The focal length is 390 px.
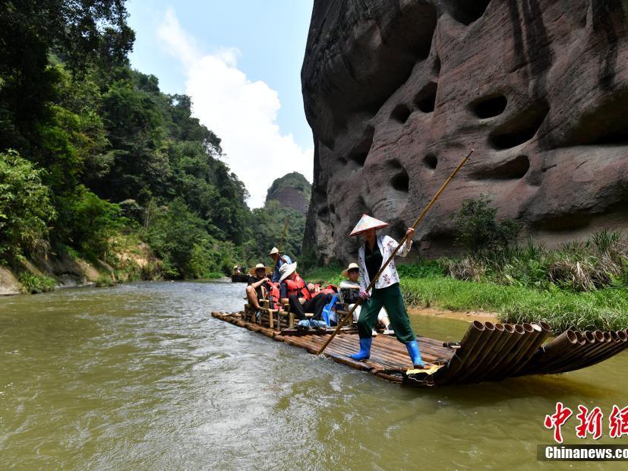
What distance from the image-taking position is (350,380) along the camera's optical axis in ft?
13.7

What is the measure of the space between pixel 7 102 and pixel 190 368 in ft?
53.2

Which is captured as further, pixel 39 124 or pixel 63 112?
pixel 63 112

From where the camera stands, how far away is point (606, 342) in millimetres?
3359

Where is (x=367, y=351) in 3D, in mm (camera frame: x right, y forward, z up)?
(651, 4779, -1414)

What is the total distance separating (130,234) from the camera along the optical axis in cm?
2878

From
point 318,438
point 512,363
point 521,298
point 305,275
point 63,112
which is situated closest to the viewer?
point 318,438

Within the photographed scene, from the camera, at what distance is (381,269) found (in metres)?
4.28

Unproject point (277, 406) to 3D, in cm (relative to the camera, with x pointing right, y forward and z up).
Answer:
(-31, 339, -147)

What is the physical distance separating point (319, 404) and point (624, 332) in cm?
280

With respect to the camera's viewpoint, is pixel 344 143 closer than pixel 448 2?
No

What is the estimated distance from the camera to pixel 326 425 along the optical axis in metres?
2.98

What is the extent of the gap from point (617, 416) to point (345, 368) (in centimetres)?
261

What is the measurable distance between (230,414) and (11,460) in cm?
139

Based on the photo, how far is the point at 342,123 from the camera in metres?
23.3

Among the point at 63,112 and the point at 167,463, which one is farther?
the point at 63,112

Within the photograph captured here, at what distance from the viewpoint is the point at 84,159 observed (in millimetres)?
25274

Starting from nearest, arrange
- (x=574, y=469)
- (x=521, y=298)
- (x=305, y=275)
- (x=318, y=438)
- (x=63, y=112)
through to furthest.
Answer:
(x=574, y=469)
(x=318, y=438)
(x=521, y=298)
(x=63, y=112)
(x=305, y=275)

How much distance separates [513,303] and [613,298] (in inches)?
61.4

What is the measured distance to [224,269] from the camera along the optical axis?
1681 inches

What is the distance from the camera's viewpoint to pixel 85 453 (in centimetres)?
250

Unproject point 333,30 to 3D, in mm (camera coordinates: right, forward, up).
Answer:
(1061, 20904, 10902)

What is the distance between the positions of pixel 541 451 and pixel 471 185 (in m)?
12.8
